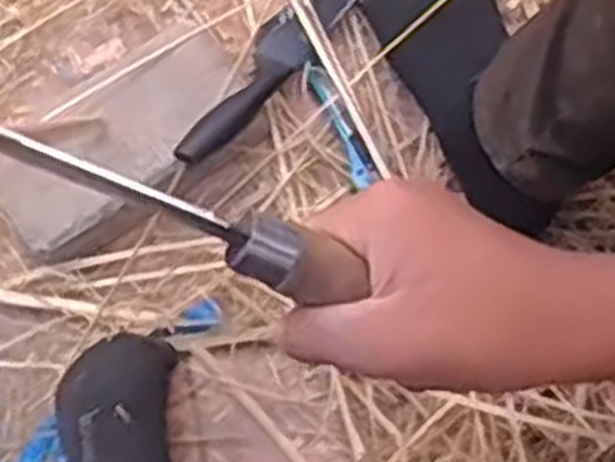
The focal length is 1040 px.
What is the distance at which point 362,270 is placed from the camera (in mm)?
380

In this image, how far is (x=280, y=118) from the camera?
0.85 m

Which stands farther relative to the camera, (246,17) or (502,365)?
(246,17)

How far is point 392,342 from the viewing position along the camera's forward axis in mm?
368

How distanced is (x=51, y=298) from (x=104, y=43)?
222 mm

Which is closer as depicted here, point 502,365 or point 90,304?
point 502,365

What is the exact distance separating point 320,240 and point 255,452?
0.44 meters

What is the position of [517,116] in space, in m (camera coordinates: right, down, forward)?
(0.140, -0.076, 0.691)

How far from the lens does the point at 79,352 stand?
2.699ft

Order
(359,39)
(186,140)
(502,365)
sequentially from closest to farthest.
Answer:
1. (502,365)
2. (186,140)
3. (359,39)

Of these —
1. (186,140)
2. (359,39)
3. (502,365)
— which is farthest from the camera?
(359,39)

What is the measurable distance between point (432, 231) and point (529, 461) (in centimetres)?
43.6

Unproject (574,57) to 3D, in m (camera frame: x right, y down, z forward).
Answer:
(0.159, -0.103, 0.616)

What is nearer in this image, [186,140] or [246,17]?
[186,140]

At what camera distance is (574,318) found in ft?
1.17

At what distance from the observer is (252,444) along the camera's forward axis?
0.79 metres

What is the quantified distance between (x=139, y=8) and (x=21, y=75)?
0.373 feet

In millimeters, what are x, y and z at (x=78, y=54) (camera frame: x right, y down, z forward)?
(-193, -149, 883)

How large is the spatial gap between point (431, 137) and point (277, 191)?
0.425ft

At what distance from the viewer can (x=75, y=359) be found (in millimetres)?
822

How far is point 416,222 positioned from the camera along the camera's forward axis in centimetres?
37.4

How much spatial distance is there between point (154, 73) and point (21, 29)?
15.2 centimetres

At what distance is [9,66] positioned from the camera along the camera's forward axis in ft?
2.87
